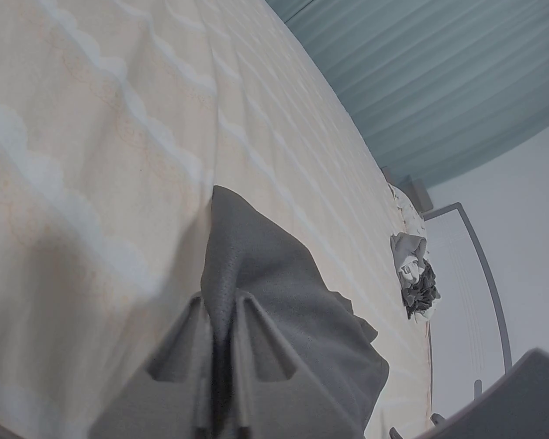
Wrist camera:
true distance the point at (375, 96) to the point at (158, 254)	1708mm
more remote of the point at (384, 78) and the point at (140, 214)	the point at (384, 78)
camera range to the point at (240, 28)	317mm
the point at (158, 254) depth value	104mm
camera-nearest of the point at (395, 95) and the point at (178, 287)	the point at (178, 287)
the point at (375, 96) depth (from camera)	1386mm
